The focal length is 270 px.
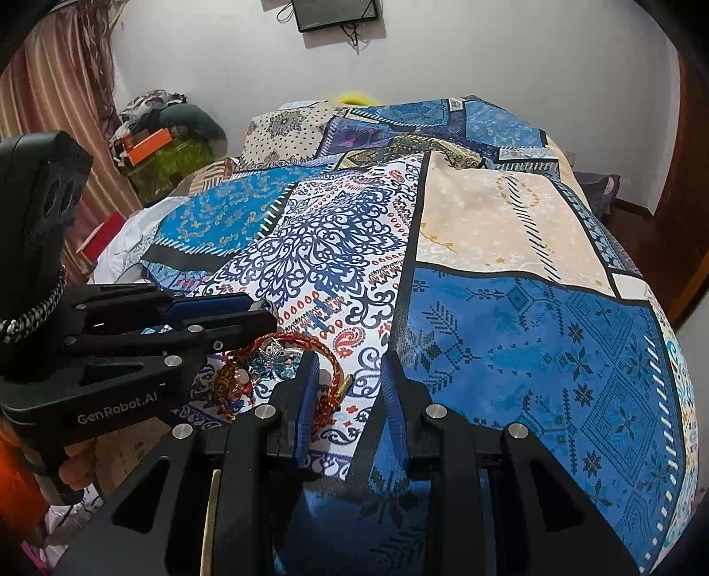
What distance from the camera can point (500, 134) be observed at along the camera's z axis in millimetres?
476

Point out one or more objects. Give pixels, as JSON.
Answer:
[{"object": "red-orange braided cord bracelet", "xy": [325, 355]}, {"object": "striped curtain", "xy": [56, 89]}]

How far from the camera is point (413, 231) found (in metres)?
0.199

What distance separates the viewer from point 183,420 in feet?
0.341

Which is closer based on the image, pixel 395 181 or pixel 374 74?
pixel 395 181

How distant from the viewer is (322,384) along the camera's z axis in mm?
119

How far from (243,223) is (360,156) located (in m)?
0.233

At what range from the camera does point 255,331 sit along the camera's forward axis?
0.139 metres

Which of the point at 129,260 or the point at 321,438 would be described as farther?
the point at 129,260

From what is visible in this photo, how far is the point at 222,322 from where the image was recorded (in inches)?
4.94

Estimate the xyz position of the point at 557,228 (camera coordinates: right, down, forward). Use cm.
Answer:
(19.2, -5.9, 18.9)

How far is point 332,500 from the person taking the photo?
0.071 meters

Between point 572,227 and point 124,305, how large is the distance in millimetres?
350

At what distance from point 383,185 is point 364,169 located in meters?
0.128

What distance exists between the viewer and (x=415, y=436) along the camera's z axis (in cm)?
7.1

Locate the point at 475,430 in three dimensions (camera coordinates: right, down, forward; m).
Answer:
(0.040, 0.042, 0.070)

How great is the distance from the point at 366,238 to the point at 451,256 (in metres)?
0.061

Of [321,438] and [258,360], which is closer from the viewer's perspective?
[321,438]
